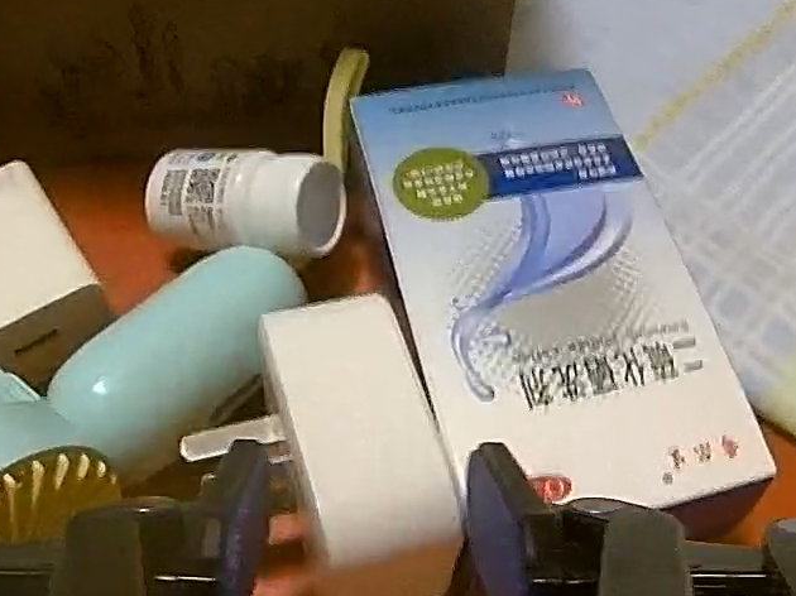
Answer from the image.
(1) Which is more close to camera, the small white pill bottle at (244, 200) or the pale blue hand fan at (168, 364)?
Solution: The pale blue hand fan
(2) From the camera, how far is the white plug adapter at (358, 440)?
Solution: Roughly 17.0 centimeters
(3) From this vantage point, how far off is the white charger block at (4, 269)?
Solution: Roughly 21.9 centimeters
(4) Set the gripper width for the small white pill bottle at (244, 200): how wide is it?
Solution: Roughly 2.4 centimeters
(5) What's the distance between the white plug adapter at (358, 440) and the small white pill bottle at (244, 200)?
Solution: Roughly 7.9 centimeters
